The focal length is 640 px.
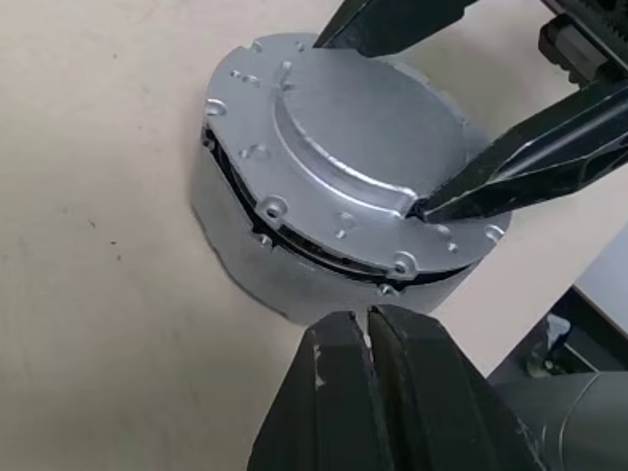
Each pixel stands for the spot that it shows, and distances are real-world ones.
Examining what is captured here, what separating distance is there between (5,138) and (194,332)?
3.00 inches

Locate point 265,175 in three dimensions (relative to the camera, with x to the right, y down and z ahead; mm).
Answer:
(-12, -14, 152)

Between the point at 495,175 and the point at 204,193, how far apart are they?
77 millimetres

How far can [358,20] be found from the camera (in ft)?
0.591

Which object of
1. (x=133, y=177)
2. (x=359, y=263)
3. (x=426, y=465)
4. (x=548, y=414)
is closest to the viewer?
(x=426, y=465)

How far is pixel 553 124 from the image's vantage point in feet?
0.469

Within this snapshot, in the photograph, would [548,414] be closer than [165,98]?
No

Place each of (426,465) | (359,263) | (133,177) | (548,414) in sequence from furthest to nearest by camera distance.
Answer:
(548,414)
(133,177)
(359,263)
(426,465)

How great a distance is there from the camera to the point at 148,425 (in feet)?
0.470

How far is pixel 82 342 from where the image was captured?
0.486 ft

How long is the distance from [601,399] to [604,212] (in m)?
0.183

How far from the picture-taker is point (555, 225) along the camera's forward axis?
0.229 m

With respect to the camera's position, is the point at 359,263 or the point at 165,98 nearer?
the point at 359,263

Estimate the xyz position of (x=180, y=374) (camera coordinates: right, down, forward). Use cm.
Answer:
(-3.3, 3.4, 15.2)

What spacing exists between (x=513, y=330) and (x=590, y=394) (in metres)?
0.232

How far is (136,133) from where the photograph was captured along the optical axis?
18.8 cm

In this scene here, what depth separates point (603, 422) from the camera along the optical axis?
1.198 feet

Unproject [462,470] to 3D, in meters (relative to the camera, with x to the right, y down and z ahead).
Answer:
(0.014, 0.023, 0.061)

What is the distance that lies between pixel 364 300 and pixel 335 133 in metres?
0.042

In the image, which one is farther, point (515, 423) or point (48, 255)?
point (48, 255)

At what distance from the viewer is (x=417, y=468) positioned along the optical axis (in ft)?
0.204

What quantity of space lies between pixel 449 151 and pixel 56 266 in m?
0.106

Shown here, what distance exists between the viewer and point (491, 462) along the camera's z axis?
6.3cm
